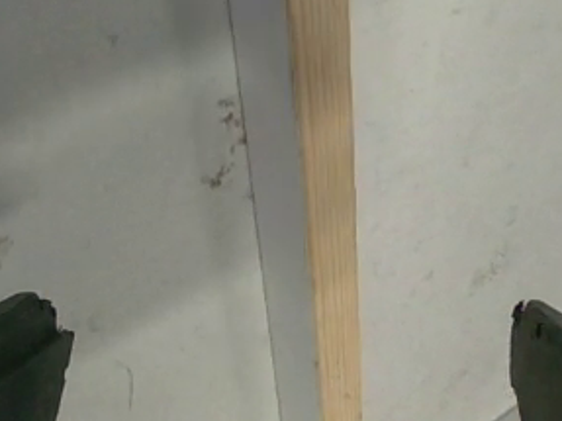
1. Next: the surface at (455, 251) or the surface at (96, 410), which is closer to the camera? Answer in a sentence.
Weighing the surface at (455, 251) against the surface at (96, 410) for camera distance, the nearer is the surface at (96, 410).
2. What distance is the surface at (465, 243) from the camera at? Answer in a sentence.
The camera sees the surface at (465, 243) at a depth of 27.0 centimeters.
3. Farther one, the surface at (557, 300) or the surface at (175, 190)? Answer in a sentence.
In terms of distance to the camera, between the surface at (557, 300) and the surface at (175, 190) the larger belongs to the surface at (557, 300).
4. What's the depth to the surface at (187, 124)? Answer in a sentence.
From the viewpoint of this photo, the surface at (187, 124) is 18.1 centimeters away.
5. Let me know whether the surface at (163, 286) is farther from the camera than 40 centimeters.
no
